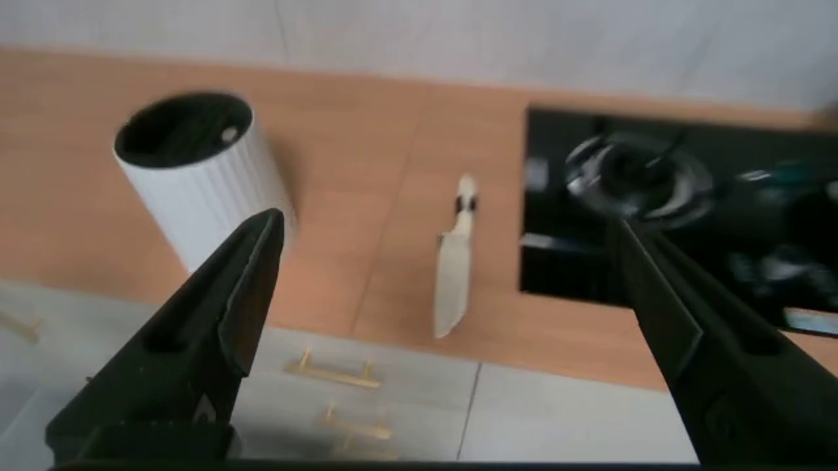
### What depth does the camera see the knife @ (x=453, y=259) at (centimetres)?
approximately 53.8 centimetres

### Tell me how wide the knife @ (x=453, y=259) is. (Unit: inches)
approximately 1.6 inches

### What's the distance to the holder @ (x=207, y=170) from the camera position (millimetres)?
approximately 401 millimetres

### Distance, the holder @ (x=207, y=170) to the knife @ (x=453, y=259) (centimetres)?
approximately 29.4 centimetres

